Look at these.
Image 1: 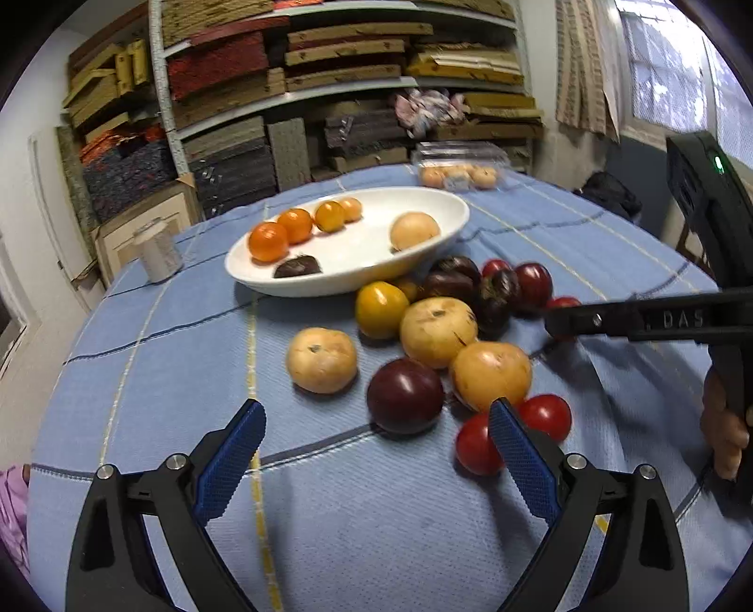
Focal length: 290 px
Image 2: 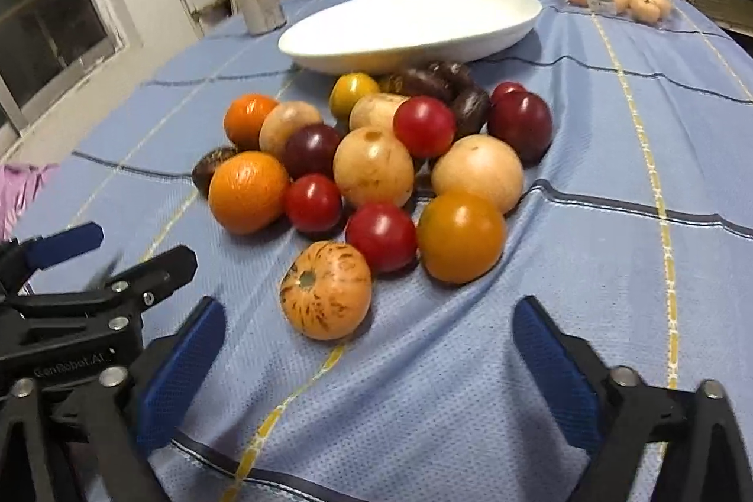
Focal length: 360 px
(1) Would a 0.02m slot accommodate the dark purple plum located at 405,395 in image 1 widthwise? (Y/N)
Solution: N
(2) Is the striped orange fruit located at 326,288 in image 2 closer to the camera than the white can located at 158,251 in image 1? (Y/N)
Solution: Y
